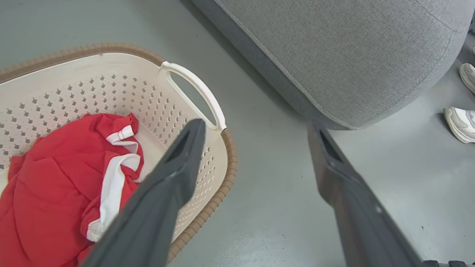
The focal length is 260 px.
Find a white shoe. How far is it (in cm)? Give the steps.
Position in the image: (467, 122)
Opposite edges: (466, 142), (471, 110)
Size in pixels = sqrt((471 - 466)^2 + (142 - 110)^2) = 32 px
True size: about 10.8 cm
Distance from the camera = focal length * true size / size in pixels = 260 * 10.8 / 32 = 87.8 cm
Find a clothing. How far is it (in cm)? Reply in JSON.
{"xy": [74, 176], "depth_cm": 30.6}
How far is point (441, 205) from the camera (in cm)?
63.7
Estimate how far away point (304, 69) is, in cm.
42.9
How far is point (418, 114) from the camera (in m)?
0.81
